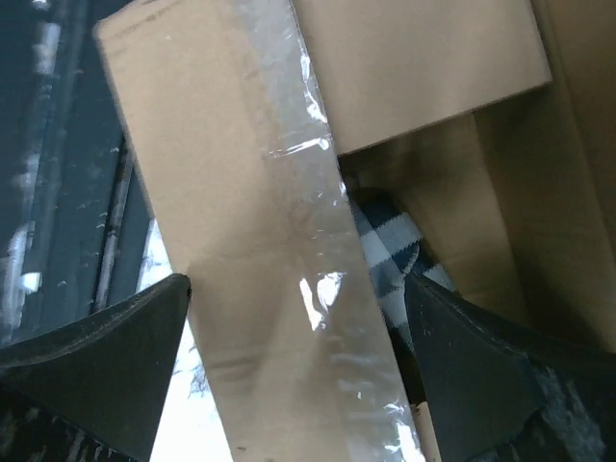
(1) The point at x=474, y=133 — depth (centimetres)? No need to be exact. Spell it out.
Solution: twenty-three centimetres
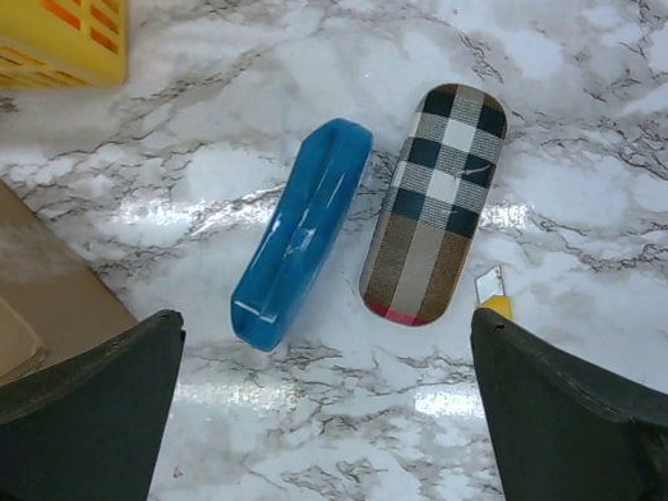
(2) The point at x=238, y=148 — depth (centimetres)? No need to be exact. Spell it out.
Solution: thirty-seven centimetres
